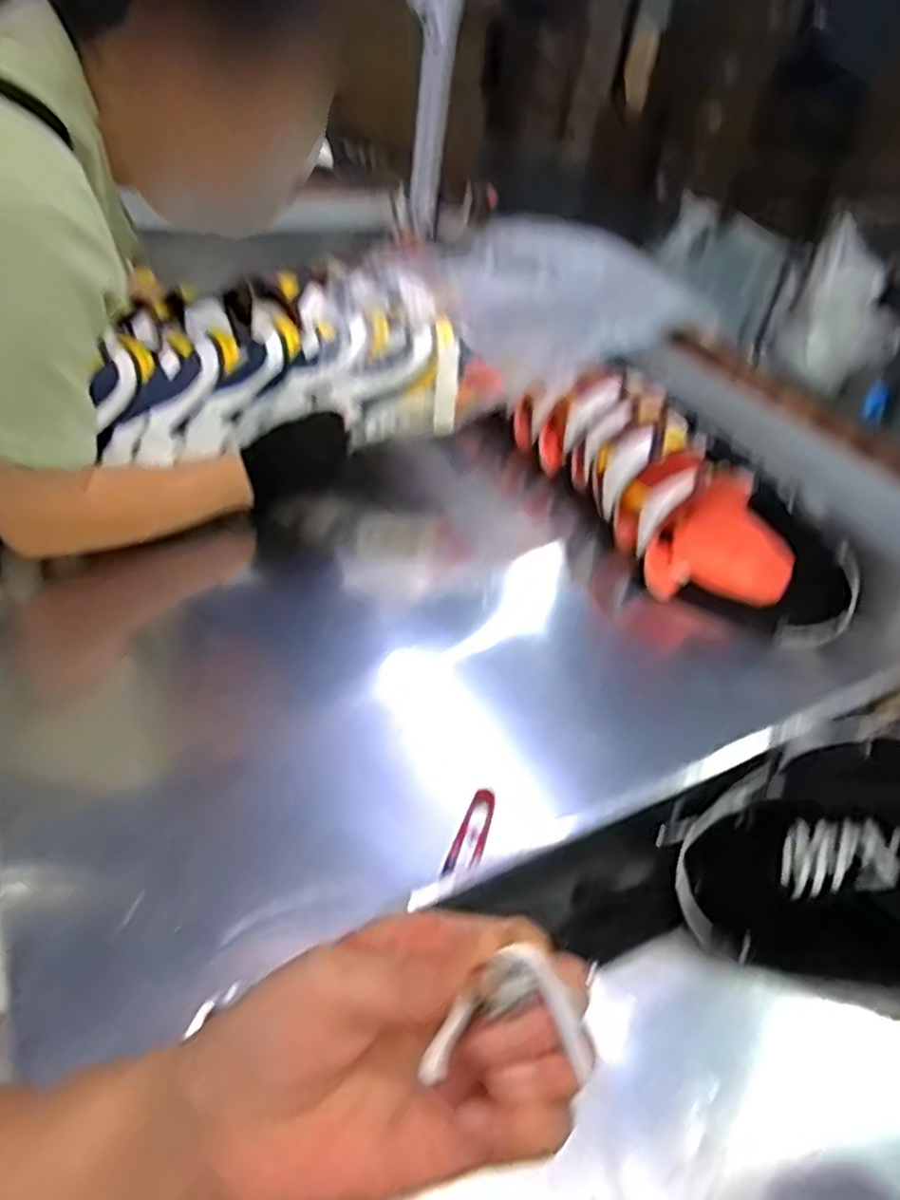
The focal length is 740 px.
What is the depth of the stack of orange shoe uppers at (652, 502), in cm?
86.6
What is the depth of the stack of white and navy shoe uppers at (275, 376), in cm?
83.3
